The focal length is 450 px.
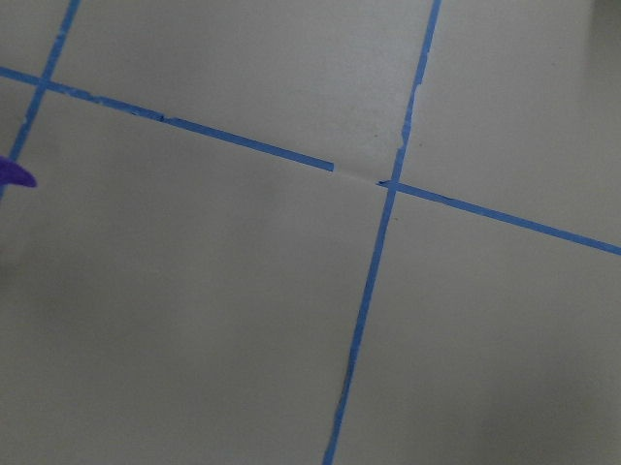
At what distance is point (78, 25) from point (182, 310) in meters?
0.331

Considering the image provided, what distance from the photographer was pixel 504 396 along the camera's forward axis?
19.59 inches

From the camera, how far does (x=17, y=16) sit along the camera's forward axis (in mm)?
479

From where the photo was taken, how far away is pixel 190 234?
0.472 metres

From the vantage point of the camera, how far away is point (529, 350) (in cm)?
51.0

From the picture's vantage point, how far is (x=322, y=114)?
0.515m

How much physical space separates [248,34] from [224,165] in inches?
6.26

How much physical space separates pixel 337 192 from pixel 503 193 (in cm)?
20.2

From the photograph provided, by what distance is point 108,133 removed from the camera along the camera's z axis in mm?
475

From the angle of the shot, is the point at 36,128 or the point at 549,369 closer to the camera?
the point at 36,128

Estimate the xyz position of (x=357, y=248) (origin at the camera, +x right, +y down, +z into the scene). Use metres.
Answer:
(0.051, 0.019, 0.498)

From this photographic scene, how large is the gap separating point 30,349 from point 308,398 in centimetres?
27.7

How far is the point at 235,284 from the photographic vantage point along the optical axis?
47.2 centimetres

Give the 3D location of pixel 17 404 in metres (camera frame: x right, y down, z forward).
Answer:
(-0.279, 0.165, 0.424)

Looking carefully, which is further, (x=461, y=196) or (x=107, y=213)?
(x=461, y=196)

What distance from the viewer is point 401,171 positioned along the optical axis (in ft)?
1.705

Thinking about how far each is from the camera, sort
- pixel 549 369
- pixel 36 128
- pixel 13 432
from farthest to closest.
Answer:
pixel 549 369
pixel 36 128
pixel 13 432

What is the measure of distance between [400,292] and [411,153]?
16.2 cm

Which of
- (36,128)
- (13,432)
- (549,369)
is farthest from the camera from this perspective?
(549,369)

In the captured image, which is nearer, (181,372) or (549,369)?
(181,372)

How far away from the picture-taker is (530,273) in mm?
525

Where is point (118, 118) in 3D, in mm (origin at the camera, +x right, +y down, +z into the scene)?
(-206, -120, 479)

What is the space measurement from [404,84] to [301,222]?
0.211m
